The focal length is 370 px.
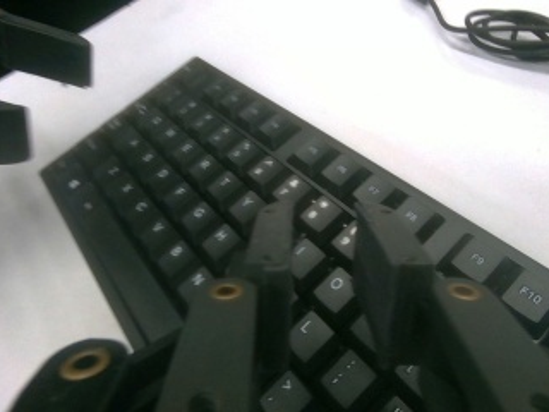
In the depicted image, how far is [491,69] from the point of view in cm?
20.8

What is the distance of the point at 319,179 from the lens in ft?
0.550

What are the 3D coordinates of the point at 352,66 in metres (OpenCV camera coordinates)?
(0.051, -0.092, 0.242)

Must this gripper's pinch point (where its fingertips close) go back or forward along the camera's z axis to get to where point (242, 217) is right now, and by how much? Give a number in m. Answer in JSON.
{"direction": "forward", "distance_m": 0.054}

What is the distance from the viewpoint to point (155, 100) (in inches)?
9.54

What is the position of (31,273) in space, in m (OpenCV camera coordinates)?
(-0.133, 0.037, 0.209)

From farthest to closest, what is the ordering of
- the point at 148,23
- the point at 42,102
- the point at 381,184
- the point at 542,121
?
the point at 148,23, the point at 42,102, the point at 542,121, the point at 381,184

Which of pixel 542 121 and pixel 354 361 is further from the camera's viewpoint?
pixel 542 121

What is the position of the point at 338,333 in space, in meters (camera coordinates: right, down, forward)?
(0.023, 0.045, 0.129)

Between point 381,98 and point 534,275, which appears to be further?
point 381,98

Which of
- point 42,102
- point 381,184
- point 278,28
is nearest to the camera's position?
point 381,184

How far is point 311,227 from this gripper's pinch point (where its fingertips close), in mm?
41

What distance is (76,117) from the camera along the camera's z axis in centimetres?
29.3

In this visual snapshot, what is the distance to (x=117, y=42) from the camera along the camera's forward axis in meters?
0.352

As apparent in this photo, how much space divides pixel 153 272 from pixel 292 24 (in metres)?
0.222

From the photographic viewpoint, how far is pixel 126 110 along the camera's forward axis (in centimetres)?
24.5

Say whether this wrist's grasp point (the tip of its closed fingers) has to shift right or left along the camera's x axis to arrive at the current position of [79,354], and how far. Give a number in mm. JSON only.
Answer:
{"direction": "left", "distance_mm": 45}

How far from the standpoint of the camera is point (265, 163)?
0.180 m

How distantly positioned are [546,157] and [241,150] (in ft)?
0.476

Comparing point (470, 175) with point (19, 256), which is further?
point (19, 256)

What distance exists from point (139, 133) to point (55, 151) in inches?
3.41

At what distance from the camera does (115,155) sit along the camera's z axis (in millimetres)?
222

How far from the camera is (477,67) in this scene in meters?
0.212

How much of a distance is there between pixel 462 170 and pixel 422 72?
0.258 feet

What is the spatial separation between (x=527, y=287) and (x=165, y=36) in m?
0.332

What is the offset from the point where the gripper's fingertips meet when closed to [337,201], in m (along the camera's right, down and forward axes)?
(0.013, -0.008, 0.047)

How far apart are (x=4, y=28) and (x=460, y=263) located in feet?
0.733
